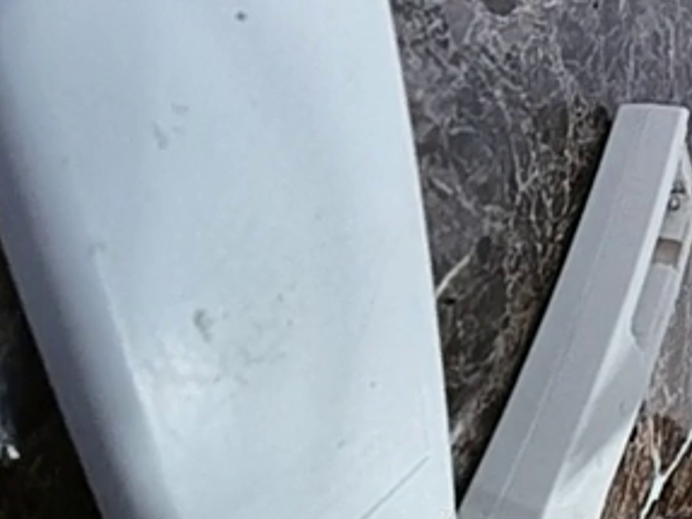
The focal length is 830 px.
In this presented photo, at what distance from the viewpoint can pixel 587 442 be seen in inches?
6.62

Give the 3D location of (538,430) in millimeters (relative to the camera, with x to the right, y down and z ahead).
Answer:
(41, 36, 169)

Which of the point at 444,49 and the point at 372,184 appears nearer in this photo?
the point at 372,184

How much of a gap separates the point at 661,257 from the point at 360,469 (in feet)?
0.428

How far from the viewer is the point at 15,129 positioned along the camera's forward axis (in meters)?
0.066

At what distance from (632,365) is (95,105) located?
0.150 meters

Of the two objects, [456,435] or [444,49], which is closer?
[444,49]

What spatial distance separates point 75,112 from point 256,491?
49mm

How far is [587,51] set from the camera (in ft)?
0.637

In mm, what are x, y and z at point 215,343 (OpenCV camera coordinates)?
(-13, 9, 85)

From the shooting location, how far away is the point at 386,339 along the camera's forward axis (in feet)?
0.358

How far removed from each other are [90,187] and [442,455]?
0.251 ft

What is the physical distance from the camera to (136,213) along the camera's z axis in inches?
2.96

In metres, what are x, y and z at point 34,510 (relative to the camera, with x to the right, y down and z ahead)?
(-0.036, 0.031, 0.091)

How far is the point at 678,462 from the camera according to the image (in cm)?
32.5

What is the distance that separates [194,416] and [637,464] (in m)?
0.232

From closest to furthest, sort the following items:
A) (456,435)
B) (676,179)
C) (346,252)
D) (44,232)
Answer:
1. (44,232)
2. (346,252)
3. (456,435)
4. (676,179)

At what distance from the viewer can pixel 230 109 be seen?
3.23 inches

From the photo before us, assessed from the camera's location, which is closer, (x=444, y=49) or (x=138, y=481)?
(x=138, y=481)

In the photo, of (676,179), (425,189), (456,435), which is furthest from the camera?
(676,179)

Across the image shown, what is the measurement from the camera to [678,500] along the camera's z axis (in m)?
0.343

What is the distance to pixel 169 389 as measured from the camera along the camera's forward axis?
0.267ft

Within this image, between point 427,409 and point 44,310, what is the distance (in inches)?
2.49
